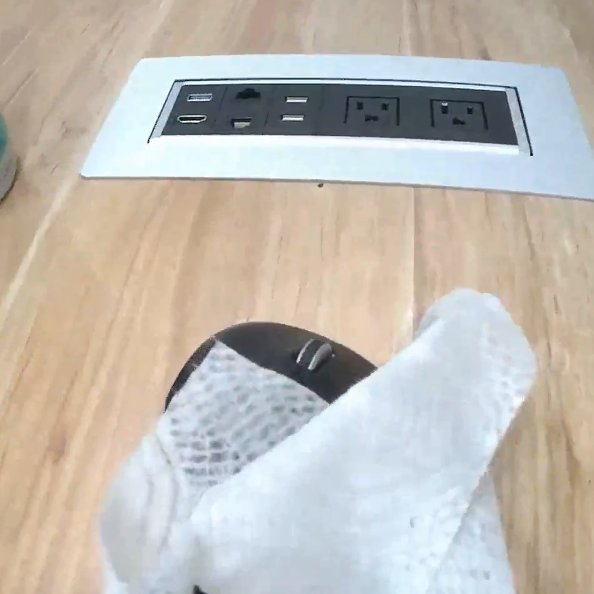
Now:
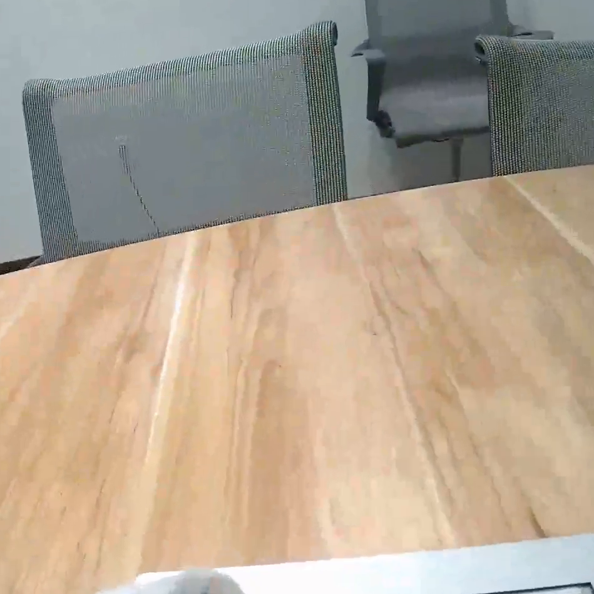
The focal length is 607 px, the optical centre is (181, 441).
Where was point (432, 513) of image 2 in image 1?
[399, 39]
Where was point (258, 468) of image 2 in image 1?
[260, 7]
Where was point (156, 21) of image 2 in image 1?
out of view
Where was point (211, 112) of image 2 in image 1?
out of view
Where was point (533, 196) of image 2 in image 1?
out of view
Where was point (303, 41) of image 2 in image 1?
out of view
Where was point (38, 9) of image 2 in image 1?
out of view
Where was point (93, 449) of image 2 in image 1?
out of view
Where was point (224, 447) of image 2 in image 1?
out of view
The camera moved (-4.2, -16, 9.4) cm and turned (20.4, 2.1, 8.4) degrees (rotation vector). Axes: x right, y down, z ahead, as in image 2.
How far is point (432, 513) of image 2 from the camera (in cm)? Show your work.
Match in image 1: (399, 39)
Lens distortion: too large to triangulate
Depth by eye: about 31.1 cm
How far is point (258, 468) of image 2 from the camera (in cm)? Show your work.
Match in image 1: (260, 7)
Lens distortion: too large to triangulate
Depth by eye: about 36.6 cm
